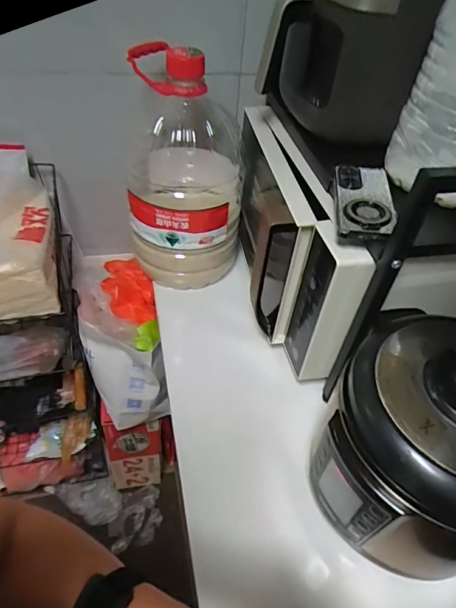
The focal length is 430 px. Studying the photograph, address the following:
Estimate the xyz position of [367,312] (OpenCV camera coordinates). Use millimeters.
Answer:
(193, 12, 598)

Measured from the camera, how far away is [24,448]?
1214mm

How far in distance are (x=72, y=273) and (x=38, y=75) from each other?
462 mm

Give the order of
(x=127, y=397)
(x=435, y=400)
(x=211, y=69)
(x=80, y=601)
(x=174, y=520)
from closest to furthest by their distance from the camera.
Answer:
(x=80, y=601) → (x=435, y=400) → (x=211, y=69) → (x=127, y=397) → (x=174, y=520)

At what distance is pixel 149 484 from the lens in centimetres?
136.4

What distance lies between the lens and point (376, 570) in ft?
1.972

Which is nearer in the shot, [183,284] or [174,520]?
[183,284]

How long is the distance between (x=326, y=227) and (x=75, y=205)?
0.629 meters

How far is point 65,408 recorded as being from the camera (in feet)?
3.534

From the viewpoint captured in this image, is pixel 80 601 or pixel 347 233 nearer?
pixel 80 601

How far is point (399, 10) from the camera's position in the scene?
0.563 metres

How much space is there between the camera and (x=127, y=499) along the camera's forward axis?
132.2 centimetres

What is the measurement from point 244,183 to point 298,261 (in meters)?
0.256

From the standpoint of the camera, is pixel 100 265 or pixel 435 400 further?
pixel 100 265

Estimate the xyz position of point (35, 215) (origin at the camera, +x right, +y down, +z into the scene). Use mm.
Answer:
(-372, -171, 837)

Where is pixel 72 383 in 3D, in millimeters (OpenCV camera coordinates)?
(-395, 203, 1099)

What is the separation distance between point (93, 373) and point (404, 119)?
0.791 metres

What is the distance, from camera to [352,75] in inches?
24.95

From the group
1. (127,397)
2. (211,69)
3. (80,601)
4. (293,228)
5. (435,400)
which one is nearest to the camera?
(80,601)

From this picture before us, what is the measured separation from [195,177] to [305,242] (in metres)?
0.396

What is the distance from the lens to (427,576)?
0.548m

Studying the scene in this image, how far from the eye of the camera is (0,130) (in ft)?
3.039

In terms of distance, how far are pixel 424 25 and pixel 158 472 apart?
122.6cm
